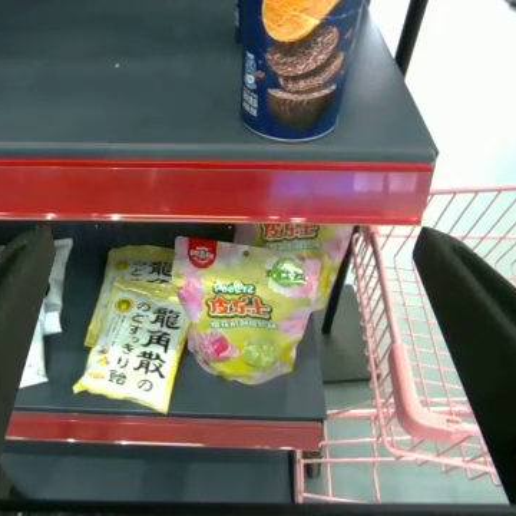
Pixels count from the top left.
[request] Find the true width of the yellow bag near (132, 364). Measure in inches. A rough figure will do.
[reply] It's about 5 inches across.
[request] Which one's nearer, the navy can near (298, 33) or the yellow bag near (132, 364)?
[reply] That would be the navy can.
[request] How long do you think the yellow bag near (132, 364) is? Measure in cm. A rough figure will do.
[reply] Looks like 18 centimetres.
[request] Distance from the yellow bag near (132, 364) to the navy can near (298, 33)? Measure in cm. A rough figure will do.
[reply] Looks like 48 centimetres.
